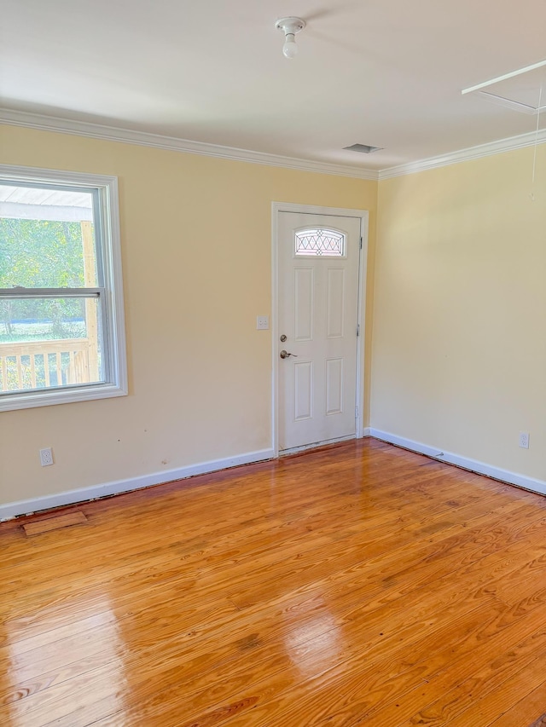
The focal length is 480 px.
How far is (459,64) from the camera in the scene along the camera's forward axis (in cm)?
228

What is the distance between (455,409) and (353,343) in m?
1.15

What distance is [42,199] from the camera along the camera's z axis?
316 cm

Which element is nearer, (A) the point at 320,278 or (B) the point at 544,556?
(B) the point at 544,556

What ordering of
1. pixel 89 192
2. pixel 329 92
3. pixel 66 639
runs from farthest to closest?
1. pixel 89 192
2. pixel 329 92
3. pixel 66 639

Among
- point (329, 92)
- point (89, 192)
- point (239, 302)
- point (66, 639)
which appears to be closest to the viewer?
point (66, 639)

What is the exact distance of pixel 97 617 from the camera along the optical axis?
7.42 feet

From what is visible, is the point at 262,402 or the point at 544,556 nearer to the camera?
the point at 544,556

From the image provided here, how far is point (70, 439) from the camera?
133 inches

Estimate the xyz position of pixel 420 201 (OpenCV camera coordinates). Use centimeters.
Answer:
(129, -143, 425)

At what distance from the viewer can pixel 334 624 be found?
2201 mm

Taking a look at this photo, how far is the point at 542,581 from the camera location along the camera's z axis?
250 centimetres

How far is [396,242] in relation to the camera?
14.8ft

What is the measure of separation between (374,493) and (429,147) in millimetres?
2664

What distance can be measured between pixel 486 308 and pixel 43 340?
10.8 feet

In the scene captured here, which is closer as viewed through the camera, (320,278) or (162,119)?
(162,119)

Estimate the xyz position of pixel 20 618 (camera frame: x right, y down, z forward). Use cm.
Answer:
(-118, 119, 226)

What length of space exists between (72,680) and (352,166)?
4156 mm

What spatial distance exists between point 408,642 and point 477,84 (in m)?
2.74

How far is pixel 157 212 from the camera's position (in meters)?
3.51

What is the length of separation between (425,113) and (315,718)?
3155 mm

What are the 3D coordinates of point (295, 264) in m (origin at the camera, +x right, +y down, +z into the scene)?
(0.20, -0.87, 4.26)

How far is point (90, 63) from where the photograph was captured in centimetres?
225
